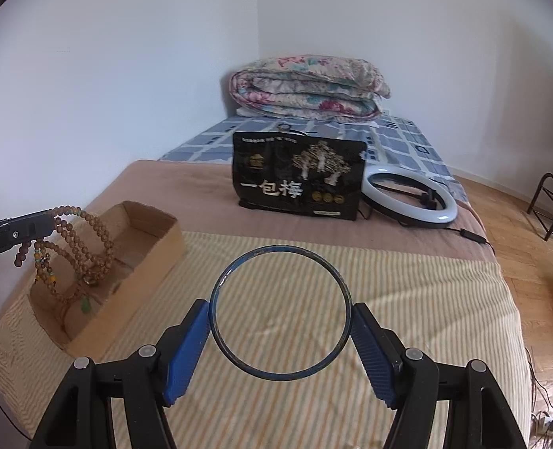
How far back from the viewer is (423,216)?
395 millimetres

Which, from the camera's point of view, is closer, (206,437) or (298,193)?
(206,437)

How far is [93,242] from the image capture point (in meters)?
0.347

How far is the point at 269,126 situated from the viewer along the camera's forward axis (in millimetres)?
975

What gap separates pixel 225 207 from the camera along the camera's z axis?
1.575 ft

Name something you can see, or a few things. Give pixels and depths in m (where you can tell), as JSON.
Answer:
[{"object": "box", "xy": [146, 237], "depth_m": 0.394}, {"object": "white ring light", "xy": [410, 198]}, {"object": "striped blanket", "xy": [414, 321], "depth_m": 0.262}, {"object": "green pendant", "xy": [85, 306], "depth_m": 0.274}, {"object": "black printed bag", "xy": [300, 178], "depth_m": 0.421}, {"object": "folded floral quilt", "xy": [308, 87], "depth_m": 0.985}]

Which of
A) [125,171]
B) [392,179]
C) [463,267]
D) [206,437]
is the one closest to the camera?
[206,437]

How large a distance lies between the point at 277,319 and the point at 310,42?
1.569 meters

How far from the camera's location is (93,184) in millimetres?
535

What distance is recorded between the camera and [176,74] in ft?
2.411

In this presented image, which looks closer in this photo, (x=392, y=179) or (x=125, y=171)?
(x=392, y=179)

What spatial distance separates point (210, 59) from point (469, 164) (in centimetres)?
174.1

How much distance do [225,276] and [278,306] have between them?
0.189 m

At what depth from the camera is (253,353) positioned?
24.6 centimetres

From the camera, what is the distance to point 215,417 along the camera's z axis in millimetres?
185

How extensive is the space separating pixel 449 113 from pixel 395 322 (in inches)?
62.24

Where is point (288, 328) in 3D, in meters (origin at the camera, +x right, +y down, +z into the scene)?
(0.014, 0.123, 0.271)

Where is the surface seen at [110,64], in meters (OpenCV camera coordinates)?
(-0.468, -0.464, 0.455)
